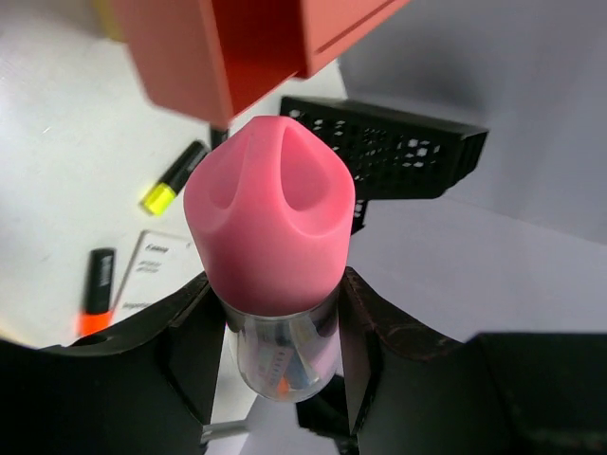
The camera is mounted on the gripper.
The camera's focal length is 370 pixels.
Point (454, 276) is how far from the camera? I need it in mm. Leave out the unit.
888
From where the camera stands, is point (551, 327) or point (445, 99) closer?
point (445, 99)
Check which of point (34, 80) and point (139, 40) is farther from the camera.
point (34, 80)
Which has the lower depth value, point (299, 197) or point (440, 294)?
point (299, 197)
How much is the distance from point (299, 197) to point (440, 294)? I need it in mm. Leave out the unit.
877
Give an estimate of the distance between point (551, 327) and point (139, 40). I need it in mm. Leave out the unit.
914
